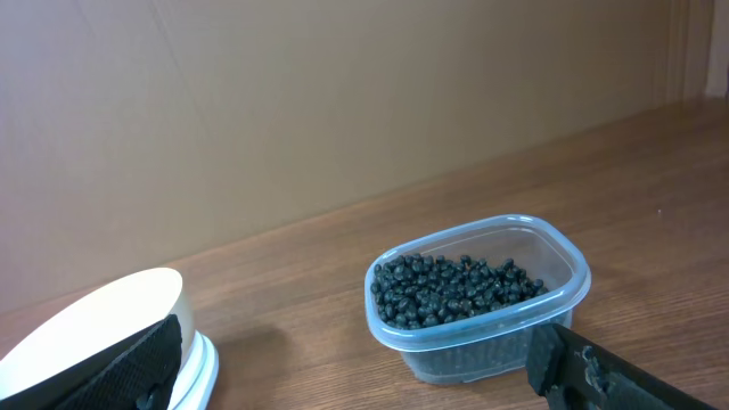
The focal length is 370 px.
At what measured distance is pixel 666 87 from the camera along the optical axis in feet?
1.882

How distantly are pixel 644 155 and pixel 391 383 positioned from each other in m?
0.447

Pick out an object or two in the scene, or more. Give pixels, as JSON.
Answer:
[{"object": "clear tub", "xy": [570, 264]}]

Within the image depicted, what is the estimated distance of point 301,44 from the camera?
0.528 meters

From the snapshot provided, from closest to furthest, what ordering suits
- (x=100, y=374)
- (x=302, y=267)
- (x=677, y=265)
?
(x=100, y=374), (x=677, y=265), (x=302, y=267)

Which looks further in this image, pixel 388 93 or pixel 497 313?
pixel 388 93

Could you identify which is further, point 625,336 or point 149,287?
point 149,287

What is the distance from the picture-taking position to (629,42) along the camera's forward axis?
54.2 centimetres

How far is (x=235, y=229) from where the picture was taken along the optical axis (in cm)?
66.5

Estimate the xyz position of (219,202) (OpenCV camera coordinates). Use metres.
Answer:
(-0.245, -0.003, 0.639)

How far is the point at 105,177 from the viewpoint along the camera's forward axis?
612mm

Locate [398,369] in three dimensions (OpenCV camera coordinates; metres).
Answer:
(0.032, 0.141, 0.314)

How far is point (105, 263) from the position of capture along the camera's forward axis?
27.15 inches

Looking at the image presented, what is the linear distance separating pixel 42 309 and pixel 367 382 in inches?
28.41

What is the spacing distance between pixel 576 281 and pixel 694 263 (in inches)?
6.30

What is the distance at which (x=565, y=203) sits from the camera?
44.6 cm

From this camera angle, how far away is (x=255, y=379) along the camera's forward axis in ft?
1.170

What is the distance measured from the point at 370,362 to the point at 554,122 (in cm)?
48.7
